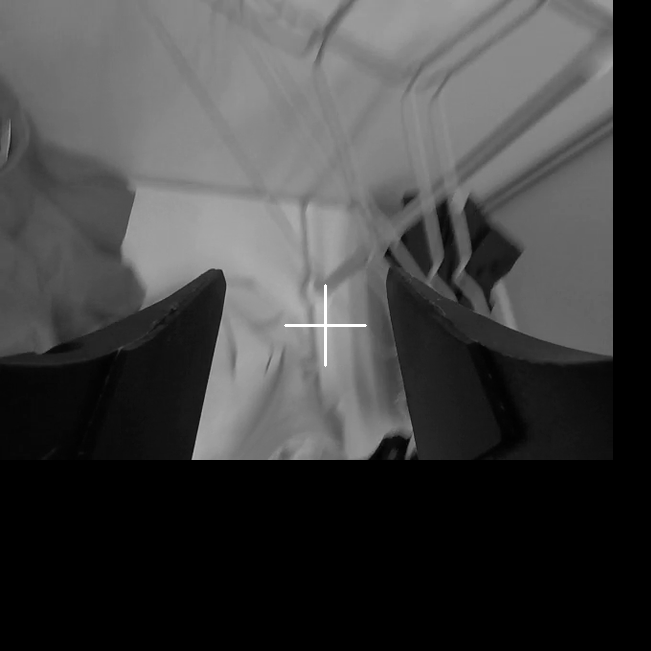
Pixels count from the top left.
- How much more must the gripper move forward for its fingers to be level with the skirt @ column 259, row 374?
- 9.1 centimeters
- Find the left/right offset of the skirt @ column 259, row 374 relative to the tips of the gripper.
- left 6.5 centimeters
